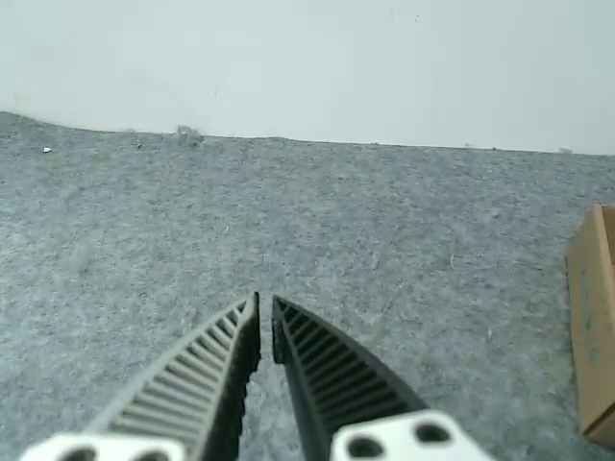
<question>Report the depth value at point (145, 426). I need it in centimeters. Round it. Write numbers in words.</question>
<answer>eight centimetres</answer>
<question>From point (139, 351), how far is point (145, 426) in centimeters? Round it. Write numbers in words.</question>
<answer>nineteen centimetres</answer>
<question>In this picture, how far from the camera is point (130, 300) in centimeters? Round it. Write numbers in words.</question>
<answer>twenty-eight centimetres</answer>
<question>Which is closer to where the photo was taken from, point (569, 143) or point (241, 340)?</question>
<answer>point (241, 340)</answer>
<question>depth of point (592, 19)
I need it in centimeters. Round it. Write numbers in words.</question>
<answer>thirty-six centimetres</answer>
